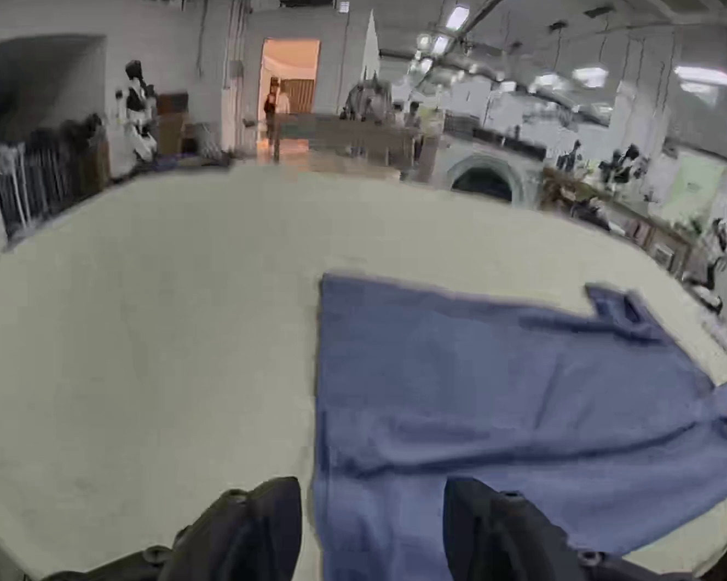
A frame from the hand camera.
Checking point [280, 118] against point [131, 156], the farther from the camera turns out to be point [131, 156].
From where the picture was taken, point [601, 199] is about 1.47 m away.
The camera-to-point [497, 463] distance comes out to 0.20 m.
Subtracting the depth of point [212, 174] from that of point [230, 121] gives 4.45 m.
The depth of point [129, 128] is 2.61 m.
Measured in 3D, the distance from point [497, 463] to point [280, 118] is 1.77 m.
